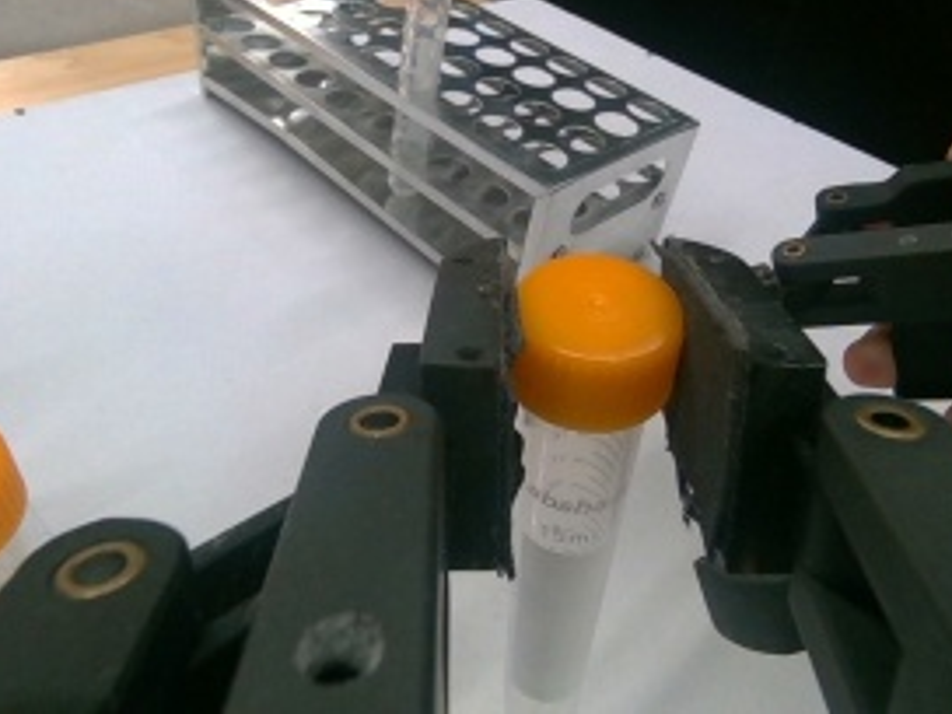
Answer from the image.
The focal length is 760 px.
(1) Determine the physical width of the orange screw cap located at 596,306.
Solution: 1.8 centimeters
